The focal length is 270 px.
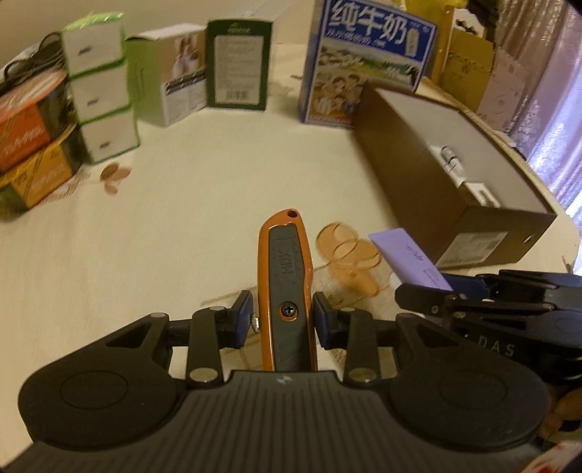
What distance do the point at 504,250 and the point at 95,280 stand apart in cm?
53.4

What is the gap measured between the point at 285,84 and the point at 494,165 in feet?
1.86

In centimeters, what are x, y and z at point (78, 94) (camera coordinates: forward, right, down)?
(28.2, -30.8, -20.5)

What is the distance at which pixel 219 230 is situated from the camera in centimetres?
32.0

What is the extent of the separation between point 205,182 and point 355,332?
1.105ft

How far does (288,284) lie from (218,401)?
97mm

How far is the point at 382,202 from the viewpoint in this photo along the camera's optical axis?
0.39 metres

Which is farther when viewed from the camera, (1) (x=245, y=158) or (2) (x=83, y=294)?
(1) (x=245, y=158)

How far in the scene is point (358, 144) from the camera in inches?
19.53

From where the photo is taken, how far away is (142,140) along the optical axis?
1.431 feet

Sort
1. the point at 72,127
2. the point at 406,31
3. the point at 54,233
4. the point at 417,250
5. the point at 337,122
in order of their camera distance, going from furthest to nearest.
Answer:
the point at 337,122
the point at 406,31
the point at 72,127
the point at 54,233
the point at 417,250

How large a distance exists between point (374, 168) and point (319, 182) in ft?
0.37

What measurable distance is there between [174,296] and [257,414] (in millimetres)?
236

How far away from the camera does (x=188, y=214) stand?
0.33m

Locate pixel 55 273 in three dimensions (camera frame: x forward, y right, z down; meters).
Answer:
(0.245, -0.283, 0.053)

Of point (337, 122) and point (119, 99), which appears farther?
point (337, 122)

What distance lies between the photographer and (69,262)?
0.850 feet

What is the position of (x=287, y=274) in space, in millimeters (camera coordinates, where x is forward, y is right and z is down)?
(150, 3, 24)

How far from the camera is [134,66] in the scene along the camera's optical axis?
1.282ft

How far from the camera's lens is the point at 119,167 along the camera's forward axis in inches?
15.01

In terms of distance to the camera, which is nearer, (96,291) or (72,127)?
(96,291)

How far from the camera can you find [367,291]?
28.6cm

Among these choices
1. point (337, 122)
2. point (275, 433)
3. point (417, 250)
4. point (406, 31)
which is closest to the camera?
point (275, 433)
